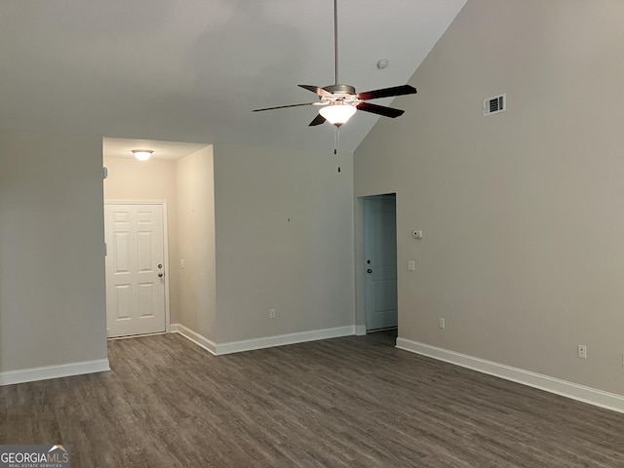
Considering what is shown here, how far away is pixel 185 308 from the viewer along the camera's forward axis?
7.46 meters

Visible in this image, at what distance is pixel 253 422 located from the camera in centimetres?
409

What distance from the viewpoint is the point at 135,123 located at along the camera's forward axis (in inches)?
222

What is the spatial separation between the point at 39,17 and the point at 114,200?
142 inches

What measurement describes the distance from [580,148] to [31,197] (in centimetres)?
541

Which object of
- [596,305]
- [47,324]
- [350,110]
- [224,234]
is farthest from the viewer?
[224,234]

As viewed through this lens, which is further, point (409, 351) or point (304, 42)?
point (409, 351)

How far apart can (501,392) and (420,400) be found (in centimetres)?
81

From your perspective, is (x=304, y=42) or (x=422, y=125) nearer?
(x=304, y=42)

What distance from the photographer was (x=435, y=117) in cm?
585

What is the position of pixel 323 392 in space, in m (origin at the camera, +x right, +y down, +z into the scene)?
(0.11, 1.52, 4.80)

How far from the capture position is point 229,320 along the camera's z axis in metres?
6.39

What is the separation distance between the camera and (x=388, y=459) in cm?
339

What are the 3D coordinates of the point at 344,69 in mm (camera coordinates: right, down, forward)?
(360, -1811, 5516)

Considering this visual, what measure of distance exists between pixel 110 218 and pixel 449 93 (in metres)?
4.97

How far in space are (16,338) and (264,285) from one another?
2875 millimetres

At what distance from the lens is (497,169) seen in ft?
16.9

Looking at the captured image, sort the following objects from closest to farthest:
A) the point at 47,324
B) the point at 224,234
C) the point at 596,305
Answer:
1. the point at 596,305
2. the point at 47,324
3. the point at 224,234

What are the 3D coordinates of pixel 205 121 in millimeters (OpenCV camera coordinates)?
(-1256, -1325, 5887)

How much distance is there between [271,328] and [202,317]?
96 centimetres

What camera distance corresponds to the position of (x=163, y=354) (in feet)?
21.0

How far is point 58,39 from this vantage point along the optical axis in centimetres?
423

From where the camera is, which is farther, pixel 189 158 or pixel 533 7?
pixel 189 158
